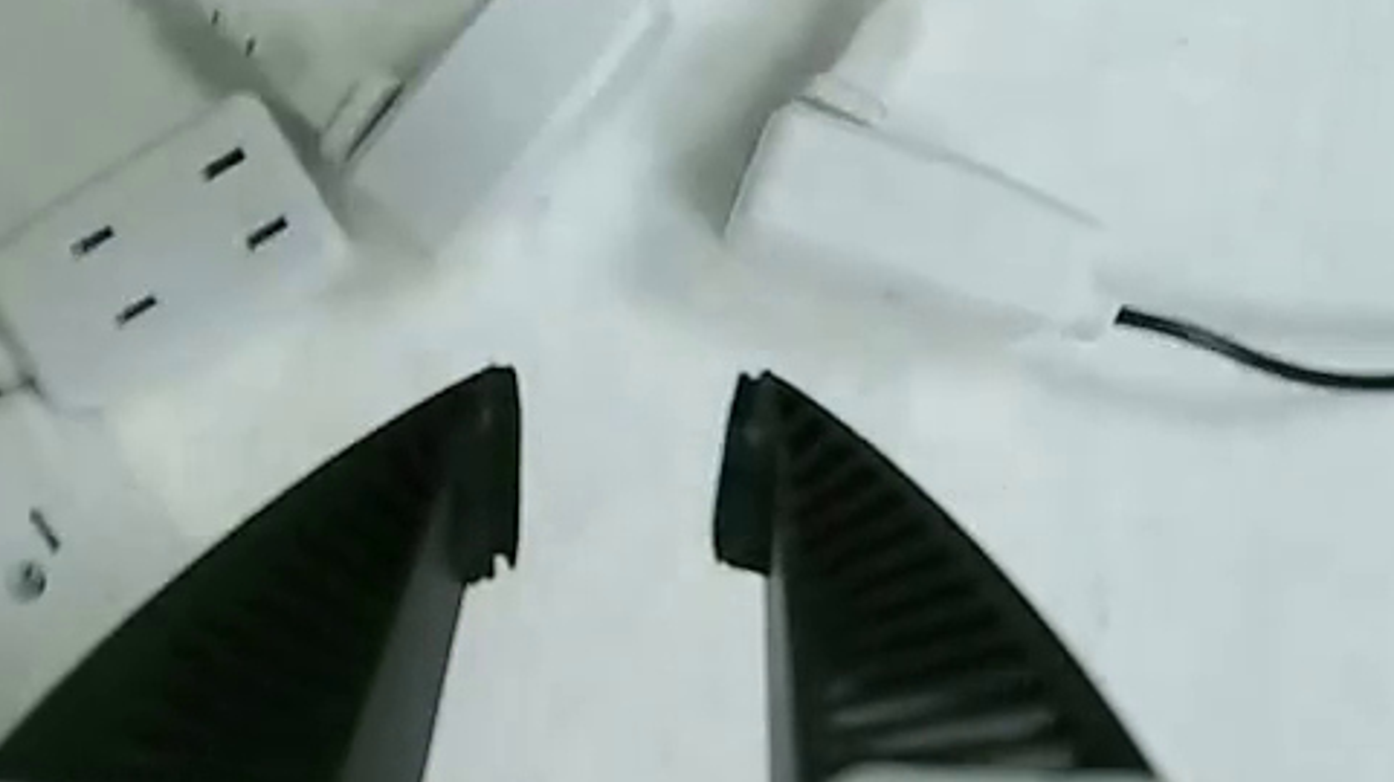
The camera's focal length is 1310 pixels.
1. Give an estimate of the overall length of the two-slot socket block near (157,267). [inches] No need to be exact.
2 in
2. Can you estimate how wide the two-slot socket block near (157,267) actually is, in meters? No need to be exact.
0.03 m
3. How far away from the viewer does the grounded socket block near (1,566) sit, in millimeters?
187 mm
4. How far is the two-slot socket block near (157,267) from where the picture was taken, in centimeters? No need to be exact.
20 cm
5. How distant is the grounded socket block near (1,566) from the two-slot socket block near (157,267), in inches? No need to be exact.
2 in
